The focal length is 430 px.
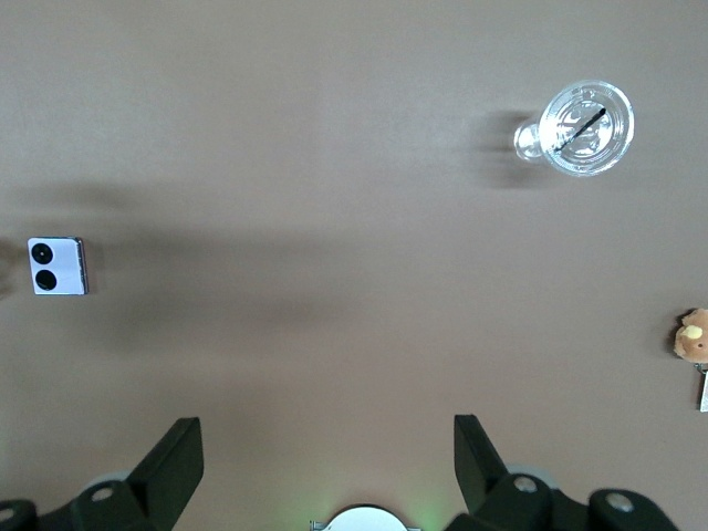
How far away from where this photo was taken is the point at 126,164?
0.606 metres

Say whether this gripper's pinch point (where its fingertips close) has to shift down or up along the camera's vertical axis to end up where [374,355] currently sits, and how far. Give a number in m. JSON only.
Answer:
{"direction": "down", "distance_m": 0.075}

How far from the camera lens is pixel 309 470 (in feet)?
2.293

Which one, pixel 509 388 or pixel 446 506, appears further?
pixel 446 506

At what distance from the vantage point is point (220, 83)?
579mm

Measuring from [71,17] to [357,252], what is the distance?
49.8 centimetres

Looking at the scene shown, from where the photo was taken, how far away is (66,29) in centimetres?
57.2

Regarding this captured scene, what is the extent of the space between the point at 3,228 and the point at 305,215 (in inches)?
17.82

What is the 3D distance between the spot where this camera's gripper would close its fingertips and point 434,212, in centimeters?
47.7

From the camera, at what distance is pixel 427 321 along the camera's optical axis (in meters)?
0.638

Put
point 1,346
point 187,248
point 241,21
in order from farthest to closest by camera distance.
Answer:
1. point 1,346
2. point 187,248
3. point 241,21

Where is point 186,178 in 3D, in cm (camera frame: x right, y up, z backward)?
(-24.2, 12.6, -60.7)

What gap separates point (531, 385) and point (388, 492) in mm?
292

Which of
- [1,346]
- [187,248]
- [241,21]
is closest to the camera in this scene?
[241,21]

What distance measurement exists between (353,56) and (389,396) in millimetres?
494

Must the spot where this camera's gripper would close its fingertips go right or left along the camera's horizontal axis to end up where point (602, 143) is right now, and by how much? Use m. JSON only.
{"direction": "right", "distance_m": 0.268}

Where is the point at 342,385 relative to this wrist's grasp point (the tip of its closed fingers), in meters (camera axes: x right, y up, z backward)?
(-0.012, -0.124, -0.501)

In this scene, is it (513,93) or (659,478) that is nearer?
(513,93)

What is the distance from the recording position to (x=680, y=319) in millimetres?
623

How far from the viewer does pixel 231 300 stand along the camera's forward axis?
25.29 inches

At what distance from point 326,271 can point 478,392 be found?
0.980 ft

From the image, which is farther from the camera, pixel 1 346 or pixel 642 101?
pixel 1 346

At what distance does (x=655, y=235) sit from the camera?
0.599 metres

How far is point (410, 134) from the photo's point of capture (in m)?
0.584

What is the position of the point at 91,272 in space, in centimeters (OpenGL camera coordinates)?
(-40.0, -0.8, -64.1)

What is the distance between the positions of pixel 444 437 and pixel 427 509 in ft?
0.448

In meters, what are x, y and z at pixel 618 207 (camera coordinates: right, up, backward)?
(0.366, 0.084, -0.594)
